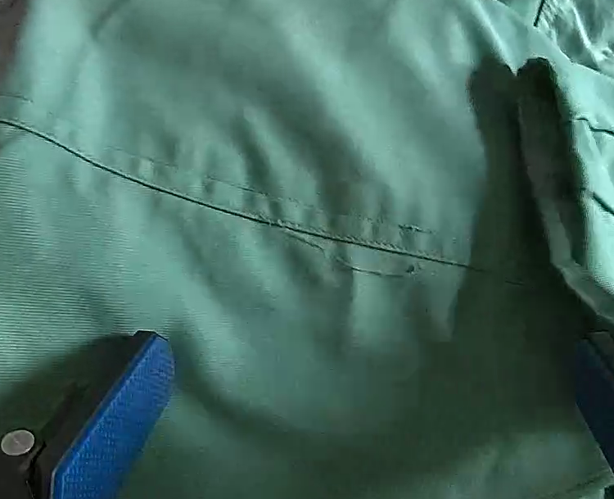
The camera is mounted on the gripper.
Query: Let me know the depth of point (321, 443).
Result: 13.1 cm
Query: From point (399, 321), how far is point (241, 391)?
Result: 5.1 cm
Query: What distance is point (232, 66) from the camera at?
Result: 14.5 cm
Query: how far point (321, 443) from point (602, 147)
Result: 14.6 cm
